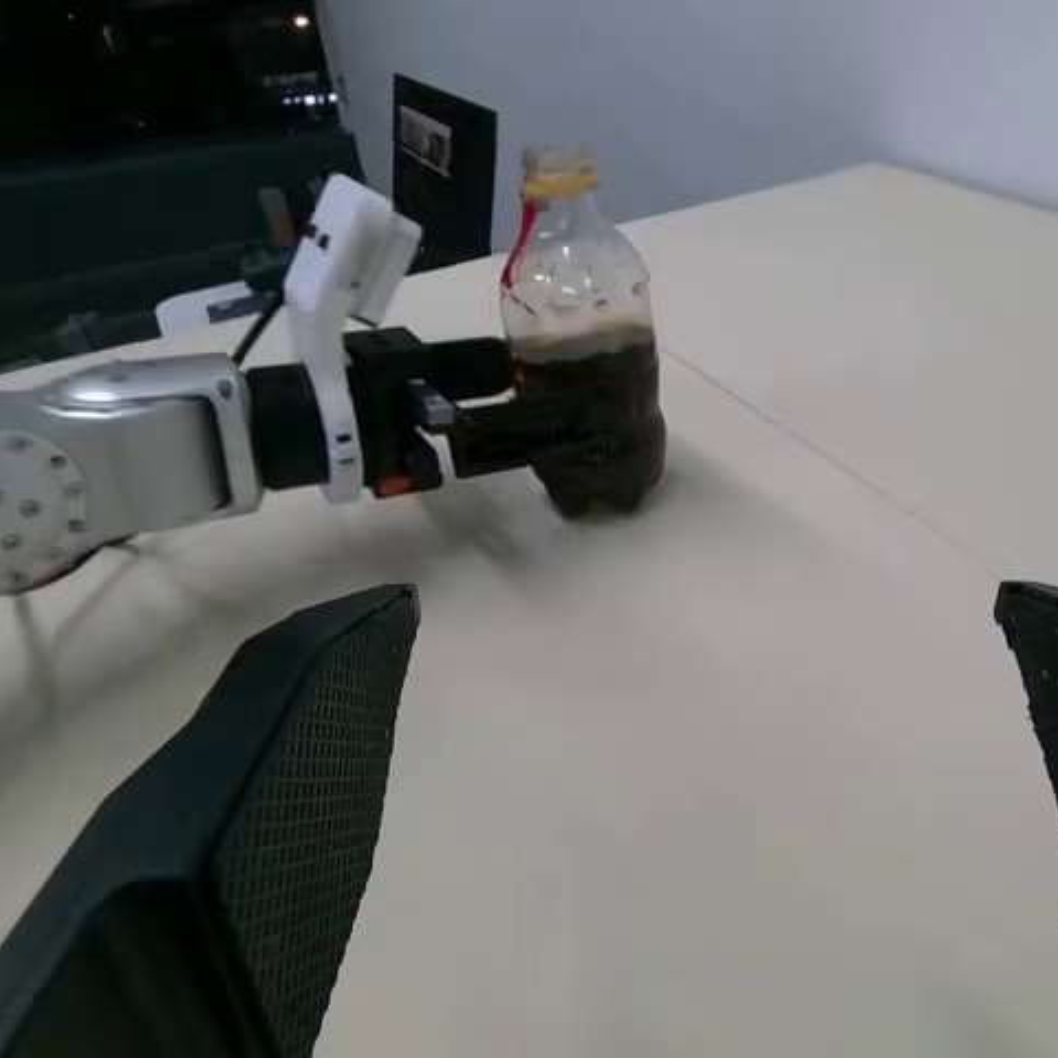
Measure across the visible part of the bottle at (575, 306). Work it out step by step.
Physical span ≈ 14.7 cm
Edge pixels: (555, 147), (602, 505)
Apparent span = sqrt((602 - 555)^2 + (505 - 147)^2) = 361 px
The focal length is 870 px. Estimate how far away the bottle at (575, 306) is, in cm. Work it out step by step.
Distance from the camera = focal length * physical span / apparent span = 870 * 14.7 / 361 = 35.4 cm
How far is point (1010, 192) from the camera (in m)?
0.709
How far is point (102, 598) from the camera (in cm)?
37.1
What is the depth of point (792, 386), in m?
0.486
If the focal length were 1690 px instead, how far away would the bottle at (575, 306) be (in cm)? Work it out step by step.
Distance from the camera = focal length * physical span / apparent span = 1690 * 14.7 / 361 = 68.8 cm
